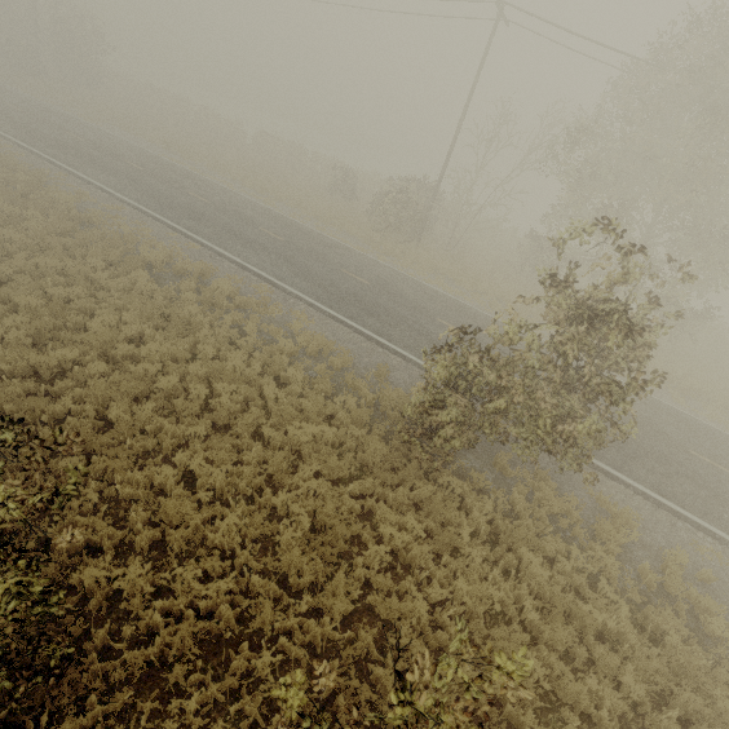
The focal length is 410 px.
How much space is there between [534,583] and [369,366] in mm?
7510

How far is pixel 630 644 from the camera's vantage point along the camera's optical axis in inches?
296

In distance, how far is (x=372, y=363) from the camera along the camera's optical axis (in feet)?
44.1

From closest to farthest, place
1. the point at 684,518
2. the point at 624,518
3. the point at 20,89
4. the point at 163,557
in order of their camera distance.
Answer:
the point at 163,557 → the point at 624,518 → the point at 684,518 → the point at 20,89

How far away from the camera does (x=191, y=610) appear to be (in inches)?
235

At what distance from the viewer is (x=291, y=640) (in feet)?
20.7

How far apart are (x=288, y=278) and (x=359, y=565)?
39.6 feet

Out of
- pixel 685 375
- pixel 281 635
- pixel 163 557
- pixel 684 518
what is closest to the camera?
pixel 281 635

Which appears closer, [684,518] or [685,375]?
[684,518]

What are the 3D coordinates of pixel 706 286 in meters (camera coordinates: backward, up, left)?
(-22.13, 4.17, -18.45)

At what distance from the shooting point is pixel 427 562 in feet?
25.7

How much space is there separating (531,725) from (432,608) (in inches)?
83.9

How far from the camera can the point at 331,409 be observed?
10689 millimetres

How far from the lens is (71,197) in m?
16.4

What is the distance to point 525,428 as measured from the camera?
8927mm

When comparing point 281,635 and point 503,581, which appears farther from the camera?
point 503,581

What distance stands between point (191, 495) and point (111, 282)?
837 centimetres

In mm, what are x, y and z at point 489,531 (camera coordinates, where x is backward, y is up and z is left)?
(-9144, -3799, -2827)

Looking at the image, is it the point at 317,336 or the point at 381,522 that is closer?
the point at 381,522

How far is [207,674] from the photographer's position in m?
5.55
